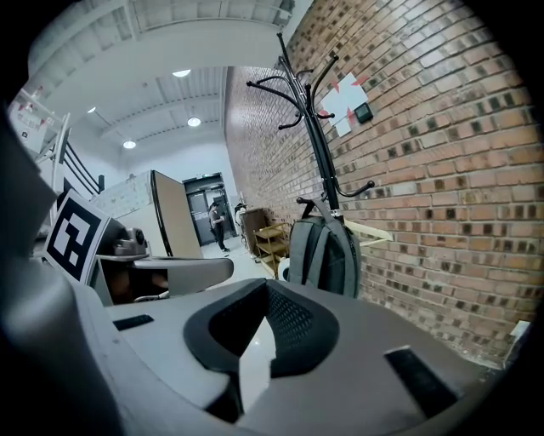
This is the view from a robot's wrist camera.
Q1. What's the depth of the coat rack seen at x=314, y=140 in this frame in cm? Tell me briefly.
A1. Somewhere near 39.1 cm.

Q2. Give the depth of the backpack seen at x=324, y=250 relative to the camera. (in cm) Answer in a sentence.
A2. The backpack seen at x=324, y=250 sits about 31.7 cm away.

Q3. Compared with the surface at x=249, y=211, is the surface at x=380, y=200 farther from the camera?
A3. No

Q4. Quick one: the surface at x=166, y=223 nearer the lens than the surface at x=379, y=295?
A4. No

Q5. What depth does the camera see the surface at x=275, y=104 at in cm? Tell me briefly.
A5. Looks like 111.4 cm.

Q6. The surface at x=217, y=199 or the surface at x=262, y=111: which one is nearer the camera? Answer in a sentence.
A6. The surface at x=262, y=111 is in front.

